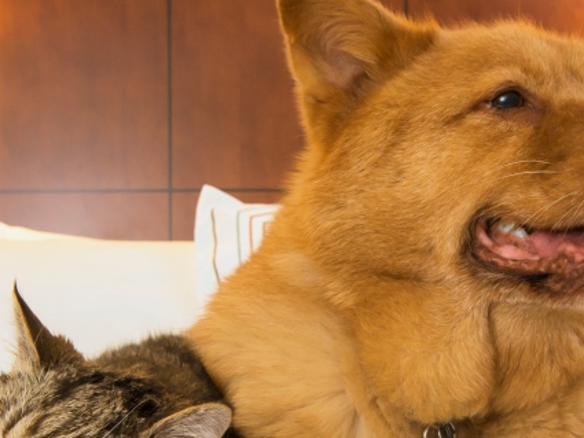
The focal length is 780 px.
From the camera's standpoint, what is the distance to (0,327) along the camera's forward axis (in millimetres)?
2305

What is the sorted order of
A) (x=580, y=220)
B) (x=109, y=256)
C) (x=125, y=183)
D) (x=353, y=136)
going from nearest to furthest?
(x=580, y=220) < (x=353, y=136) < (x=109, y=256) < (x=125, y=183)

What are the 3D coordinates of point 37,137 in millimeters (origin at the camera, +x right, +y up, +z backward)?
(-999, 318, -3070)

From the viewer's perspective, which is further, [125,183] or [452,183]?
[125,183]

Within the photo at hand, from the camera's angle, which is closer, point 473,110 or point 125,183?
point 473,110

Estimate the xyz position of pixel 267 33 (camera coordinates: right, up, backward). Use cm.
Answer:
(-10, 74, -312)

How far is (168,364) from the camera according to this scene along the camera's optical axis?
1.32 m

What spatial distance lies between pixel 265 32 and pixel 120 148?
2.43 ft

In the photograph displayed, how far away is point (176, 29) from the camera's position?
311 cm

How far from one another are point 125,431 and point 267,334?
309 millimetres

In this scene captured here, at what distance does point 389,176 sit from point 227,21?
2087mm

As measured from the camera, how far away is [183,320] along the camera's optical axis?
2.34 meters

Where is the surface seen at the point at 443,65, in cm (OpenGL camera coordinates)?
(25, 25, -129)

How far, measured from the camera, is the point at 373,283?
1.19 metres

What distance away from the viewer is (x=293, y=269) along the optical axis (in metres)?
1.27

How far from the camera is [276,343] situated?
4.04 feet

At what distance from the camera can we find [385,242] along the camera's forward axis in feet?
3.89

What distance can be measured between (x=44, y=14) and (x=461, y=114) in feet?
7.74

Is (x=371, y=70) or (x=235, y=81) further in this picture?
(x=235, y=81)

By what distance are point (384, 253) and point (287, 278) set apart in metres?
0.18

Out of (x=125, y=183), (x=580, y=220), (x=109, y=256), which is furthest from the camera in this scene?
(x=125, y=183)

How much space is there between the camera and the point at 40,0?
311cm

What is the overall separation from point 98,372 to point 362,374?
39cm
